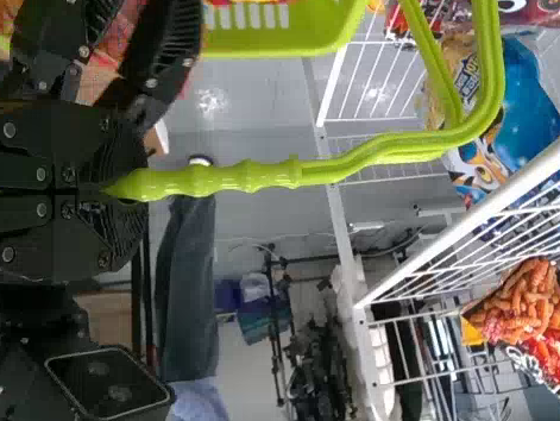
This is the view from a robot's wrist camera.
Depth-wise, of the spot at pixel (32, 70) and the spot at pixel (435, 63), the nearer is the spot at pixel (32, 70).
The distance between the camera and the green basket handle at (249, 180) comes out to 185 millimetres.
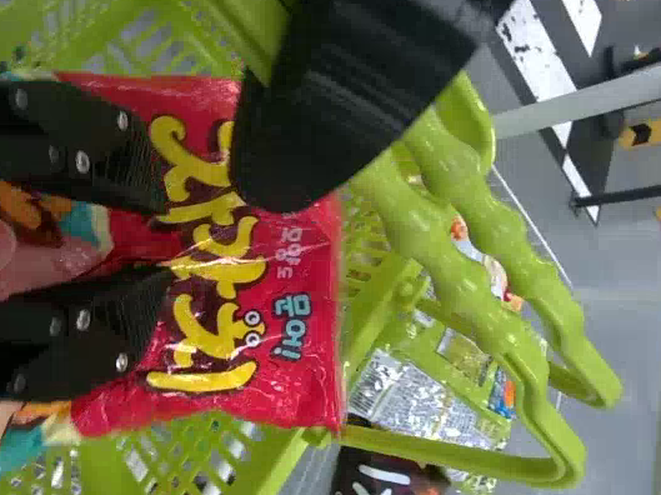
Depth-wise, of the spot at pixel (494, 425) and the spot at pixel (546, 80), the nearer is the spot at pixel (494, 425).
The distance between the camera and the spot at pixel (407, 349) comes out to 352 millimetres.
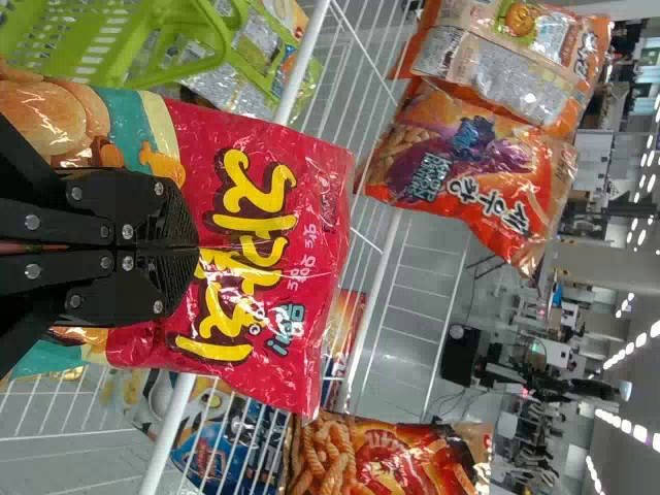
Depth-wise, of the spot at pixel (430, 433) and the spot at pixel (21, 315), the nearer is the spot at pixel (21, 315).
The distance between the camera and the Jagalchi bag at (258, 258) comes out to 184 millimetres.
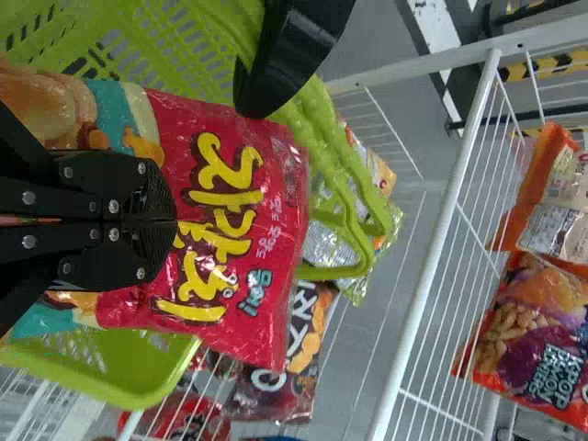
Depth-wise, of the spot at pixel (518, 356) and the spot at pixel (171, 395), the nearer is the spot at pixel (518, 356).
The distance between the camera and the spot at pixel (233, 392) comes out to 459 millimetres.
